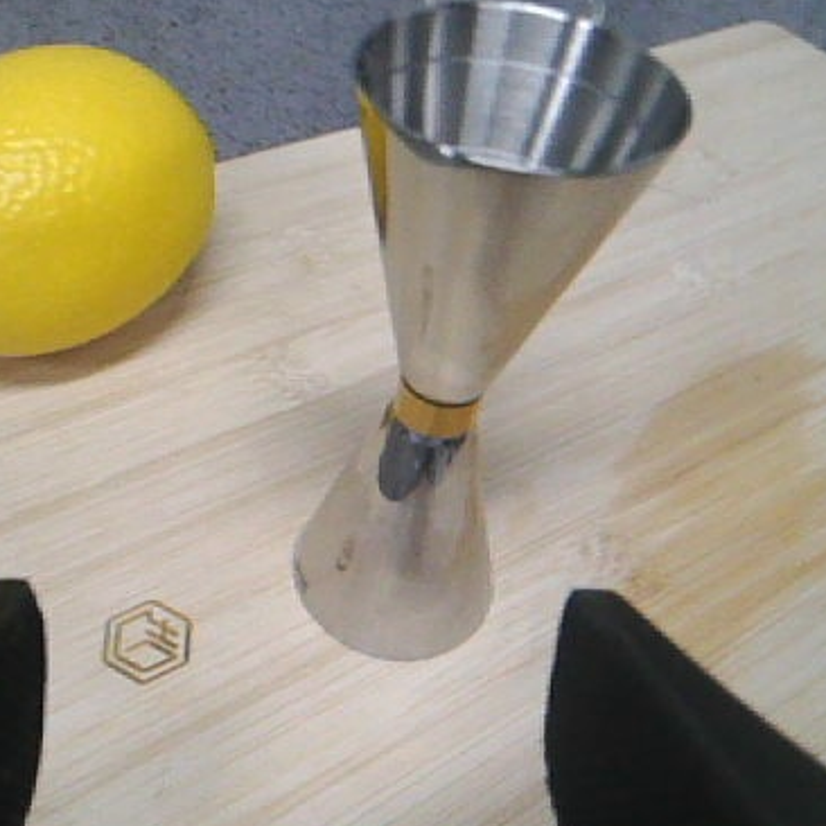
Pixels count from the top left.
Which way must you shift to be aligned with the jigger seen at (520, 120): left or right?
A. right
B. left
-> A. right
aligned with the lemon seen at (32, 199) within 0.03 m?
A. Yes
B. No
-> B. No
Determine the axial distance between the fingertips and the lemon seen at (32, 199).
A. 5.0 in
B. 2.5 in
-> A. 5.0 in
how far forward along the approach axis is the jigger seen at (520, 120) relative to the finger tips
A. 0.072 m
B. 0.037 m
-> A. 0.072 m
